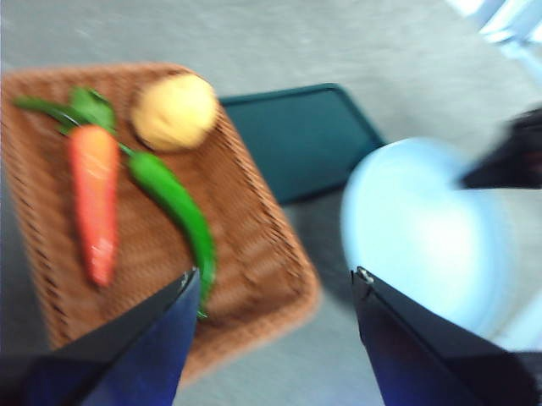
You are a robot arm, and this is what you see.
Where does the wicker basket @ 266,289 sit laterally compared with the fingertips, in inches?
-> Left 0.4 in
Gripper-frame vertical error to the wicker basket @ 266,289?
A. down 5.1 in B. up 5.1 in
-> A
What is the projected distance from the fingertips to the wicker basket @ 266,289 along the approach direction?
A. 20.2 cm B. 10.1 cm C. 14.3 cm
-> A
